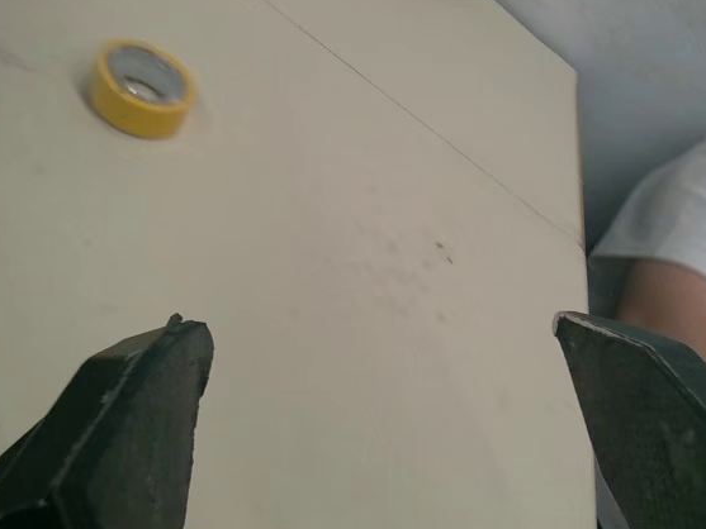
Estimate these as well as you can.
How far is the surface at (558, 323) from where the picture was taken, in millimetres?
The surface at (558, 323) sits about 103 mm away.

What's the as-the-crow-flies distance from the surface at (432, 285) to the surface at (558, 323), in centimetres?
Roughly 18.2 cm in a straight line.

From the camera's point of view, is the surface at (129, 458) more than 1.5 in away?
Yep

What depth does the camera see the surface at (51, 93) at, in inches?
Estimated at 8.6 in.

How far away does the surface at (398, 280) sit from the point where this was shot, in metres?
0.273 m from the camera.

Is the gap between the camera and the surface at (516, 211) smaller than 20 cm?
Nope

